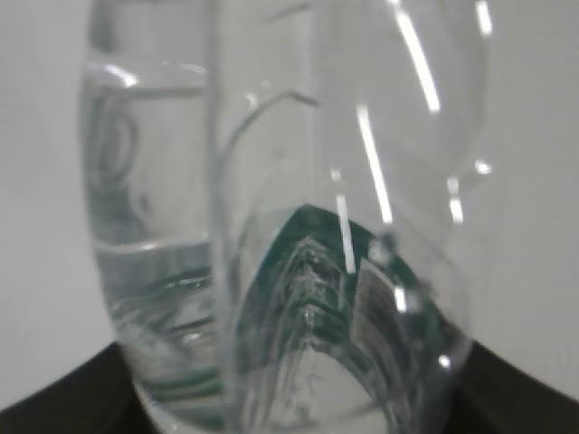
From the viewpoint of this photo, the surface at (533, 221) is 12 inches away.
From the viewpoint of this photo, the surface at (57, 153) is 14 inches away.
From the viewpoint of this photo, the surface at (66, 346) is 15 inches away.
